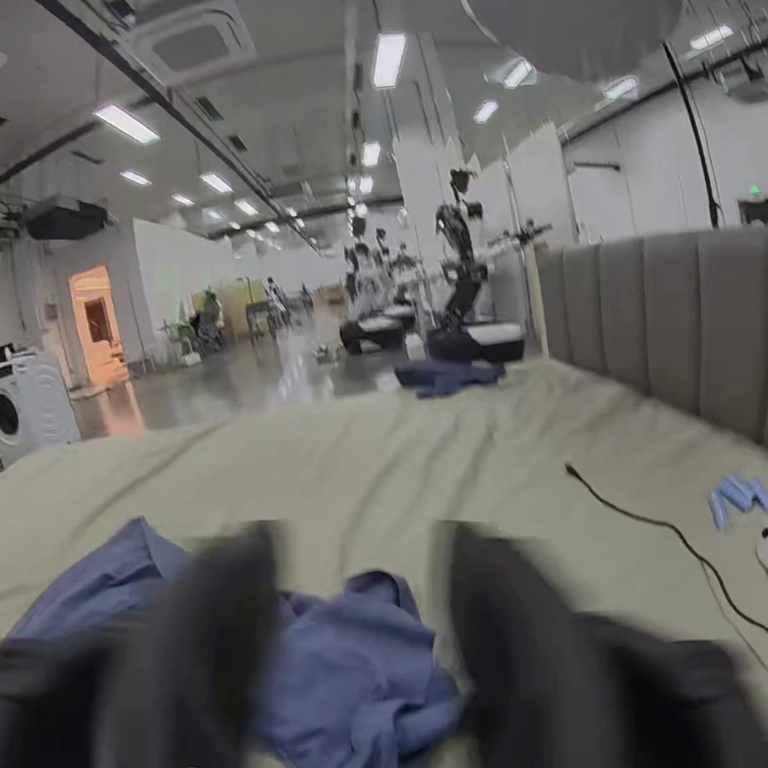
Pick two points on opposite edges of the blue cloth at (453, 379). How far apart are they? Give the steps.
Actual size ≈ 30.8 cm
Opposite edges: (398, 379), (498, 379)
Apparent size = 498 - 398 = 100 px
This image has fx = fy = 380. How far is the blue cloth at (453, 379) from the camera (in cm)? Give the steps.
Depth = focal length * actual size / apparent size = 380 * 30.8 / 100 = 117.0 cm
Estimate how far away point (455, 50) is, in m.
5.459
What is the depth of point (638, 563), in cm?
30.9
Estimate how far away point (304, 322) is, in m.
7.287
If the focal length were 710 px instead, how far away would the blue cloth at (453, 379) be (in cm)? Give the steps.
Depth = focal length * actual size / apparent size = 710 * 30.8 / 100 = 218.7 cm
